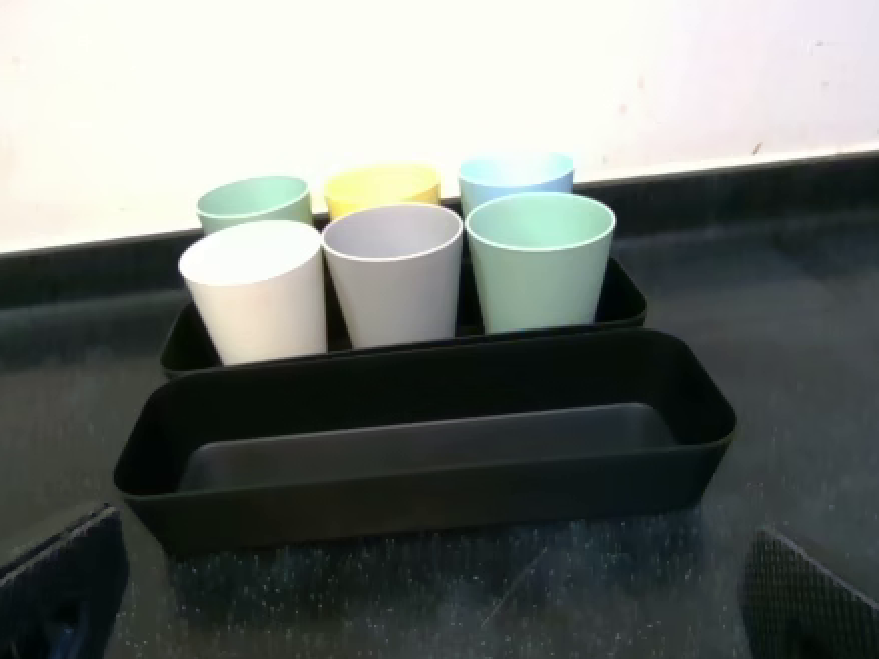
Input: If you cut the photo vertically between the stored white cup at pixel 259,253 and the blue cup at pixel 485,171, would the blue cup at pixel 485,171 be on the right-hand piece?
A: yes B: no
Output: A: yes
Input: To crop away whatever lies beyond the stored white cup at pixel 259,253, on the side opposite the blue cup at pixel 485,171, which edge of the image would you trim, left or right?
A: left B: right
Output: A: left
